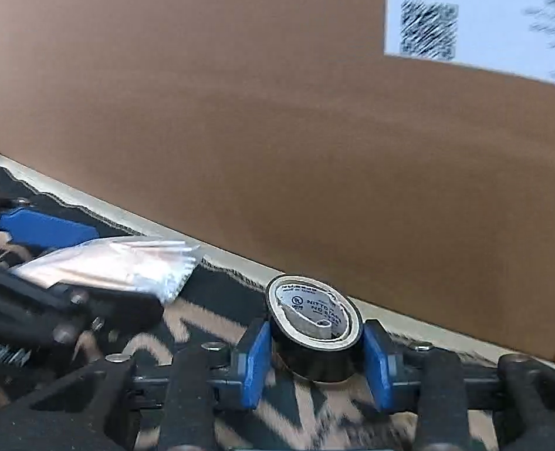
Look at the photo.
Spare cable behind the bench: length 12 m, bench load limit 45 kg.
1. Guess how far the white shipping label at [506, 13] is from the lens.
I'd estimate 112 millimeters.
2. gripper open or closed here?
The gripper is partly open, with its blue pads on either side of a small roll.
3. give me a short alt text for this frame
A robot gripper with blue pads around a small black roll, in front of a big brown cardboard surface.
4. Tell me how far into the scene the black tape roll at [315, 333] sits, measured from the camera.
It's 135 millimeters away.
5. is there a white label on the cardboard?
Yes, there's a white label at the top right of the cardboard.
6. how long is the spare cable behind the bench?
12 m
